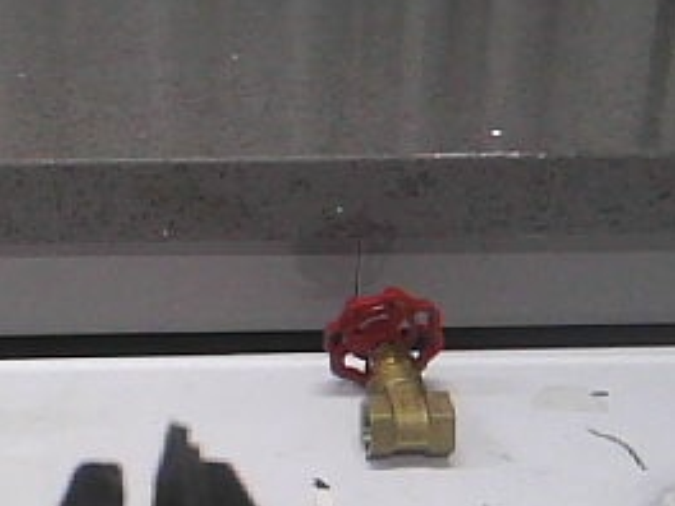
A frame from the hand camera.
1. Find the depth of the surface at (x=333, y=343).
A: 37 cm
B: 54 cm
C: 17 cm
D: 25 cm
B
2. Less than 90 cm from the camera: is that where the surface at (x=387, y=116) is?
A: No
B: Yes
B
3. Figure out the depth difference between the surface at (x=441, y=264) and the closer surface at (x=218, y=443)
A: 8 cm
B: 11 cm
A
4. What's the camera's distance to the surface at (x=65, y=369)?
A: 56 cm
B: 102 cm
A
